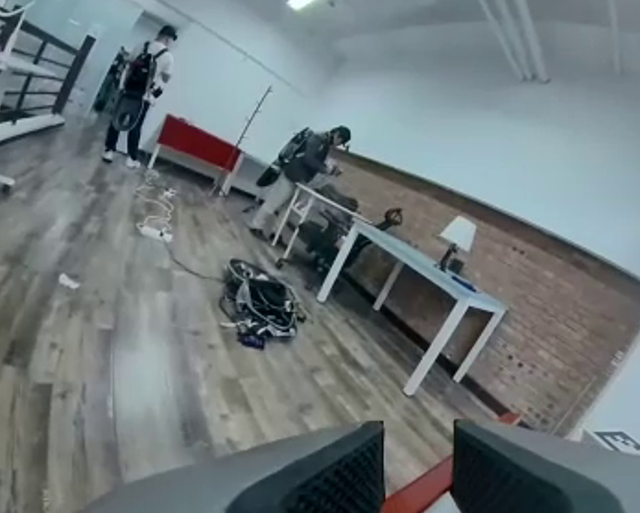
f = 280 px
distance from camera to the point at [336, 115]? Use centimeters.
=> The depth is 433.9 centimeters.
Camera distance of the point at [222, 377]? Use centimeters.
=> 113.4 centimeters.
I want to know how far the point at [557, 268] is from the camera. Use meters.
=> The camera is 1.543 meters from the point at [557, 268].
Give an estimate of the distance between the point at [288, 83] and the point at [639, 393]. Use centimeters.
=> ~598.0 centimeters
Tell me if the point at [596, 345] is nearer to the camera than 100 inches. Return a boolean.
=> True
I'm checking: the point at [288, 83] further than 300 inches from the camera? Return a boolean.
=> False
